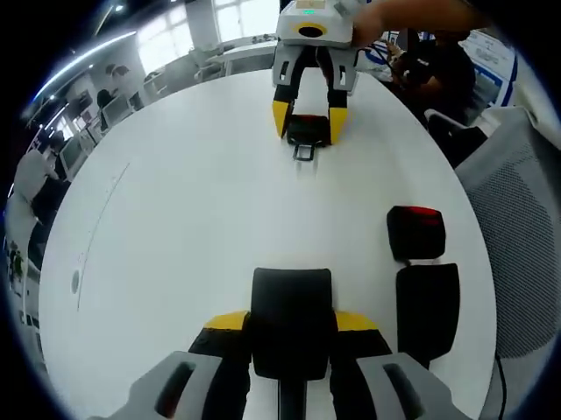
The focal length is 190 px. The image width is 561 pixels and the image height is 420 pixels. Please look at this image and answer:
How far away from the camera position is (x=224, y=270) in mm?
143

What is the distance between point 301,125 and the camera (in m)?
0.199

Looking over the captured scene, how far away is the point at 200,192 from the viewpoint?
0.188 meters

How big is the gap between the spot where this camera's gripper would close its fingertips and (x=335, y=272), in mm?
44

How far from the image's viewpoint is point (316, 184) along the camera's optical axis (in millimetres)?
182

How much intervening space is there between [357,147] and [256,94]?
0.264 metres

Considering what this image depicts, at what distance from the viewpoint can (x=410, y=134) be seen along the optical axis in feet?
0.756

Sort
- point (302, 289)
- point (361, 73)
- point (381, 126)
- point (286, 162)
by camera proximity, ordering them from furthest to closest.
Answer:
point (361, 73)
point (381, 126)
point (286, 162)
point (302, 289)

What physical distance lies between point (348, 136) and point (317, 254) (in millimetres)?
173

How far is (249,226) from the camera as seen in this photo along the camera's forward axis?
0.533ft

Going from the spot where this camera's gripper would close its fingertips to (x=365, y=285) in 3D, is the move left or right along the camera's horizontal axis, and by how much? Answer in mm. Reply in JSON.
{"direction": "right", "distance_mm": 57}

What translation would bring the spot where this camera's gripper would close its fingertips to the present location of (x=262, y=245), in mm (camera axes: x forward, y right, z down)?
(37, -25, -40)

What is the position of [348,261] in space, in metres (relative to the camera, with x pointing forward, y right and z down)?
(0.141, 0.048, 0.030)

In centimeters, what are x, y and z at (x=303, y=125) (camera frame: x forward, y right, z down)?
(19.8, 1.8, -11.6)

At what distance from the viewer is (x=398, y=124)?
0.245 meters

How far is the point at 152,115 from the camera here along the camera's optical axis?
381 millimetres

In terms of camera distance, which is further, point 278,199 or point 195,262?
point 278,199

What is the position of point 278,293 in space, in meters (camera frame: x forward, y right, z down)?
(0.101, -0.006, 0.040)

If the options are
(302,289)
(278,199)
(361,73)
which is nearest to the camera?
(302,289)

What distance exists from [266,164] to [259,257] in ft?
0.352

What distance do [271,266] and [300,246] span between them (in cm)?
2.9

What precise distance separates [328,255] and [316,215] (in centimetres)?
3.9

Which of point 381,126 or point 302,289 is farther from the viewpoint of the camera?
point 381,126

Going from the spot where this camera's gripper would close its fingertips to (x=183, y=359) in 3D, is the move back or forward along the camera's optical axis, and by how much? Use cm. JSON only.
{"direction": "back", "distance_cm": 6.6}

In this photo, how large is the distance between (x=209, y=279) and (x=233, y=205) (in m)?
0.075

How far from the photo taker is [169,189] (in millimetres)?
196

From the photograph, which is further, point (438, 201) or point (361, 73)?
point (361, 73)
